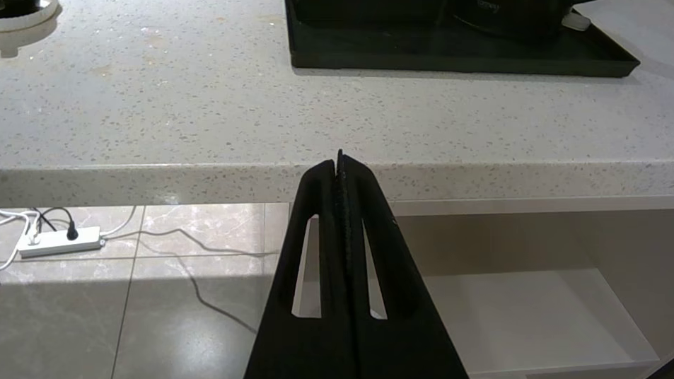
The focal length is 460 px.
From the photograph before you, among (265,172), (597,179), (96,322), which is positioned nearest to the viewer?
(265,172)

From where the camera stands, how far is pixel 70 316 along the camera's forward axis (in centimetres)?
110.9

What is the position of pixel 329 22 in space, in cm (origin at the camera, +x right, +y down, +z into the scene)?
(-1.0, -18.5, 50.6)

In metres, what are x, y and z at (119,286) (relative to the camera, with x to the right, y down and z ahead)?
(-0.591, 0.263, 1.180)

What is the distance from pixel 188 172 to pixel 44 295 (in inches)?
43.22

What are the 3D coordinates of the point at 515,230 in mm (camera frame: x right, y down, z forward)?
(324, 75, 861)

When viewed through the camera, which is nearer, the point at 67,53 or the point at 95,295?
the point at 67,53

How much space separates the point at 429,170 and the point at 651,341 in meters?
0.609

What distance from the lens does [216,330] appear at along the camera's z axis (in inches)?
44.86

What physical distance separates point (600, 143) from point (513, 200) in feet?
0.295

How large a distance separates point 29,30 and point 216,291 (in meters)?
0.896

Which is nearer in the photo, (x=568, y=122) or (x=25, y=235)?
(x=568, y=122)

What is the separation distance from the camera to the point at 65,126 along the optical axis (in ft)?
1.091

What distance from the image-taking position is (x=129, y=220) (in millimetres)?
1326

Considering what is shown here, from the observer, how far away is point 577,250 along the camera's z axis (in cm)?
84.3

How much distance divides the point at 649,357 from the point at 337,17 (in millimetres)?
681

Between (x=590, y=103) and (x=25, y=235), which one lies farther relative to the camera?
(x=25, y=235)

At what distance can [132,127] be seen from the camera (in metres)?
0.341

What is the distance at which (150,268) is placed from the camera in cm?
123.1

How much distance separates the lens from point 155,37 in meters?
0.444

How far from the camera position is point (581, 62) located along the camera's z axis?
1.545 ft

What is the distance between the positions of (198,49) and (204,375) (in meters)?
0.874

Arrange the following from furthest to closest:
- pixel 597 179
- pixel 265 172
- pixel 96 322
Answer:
pixel 96 322 → pixel 597 179 → pixel 265 172
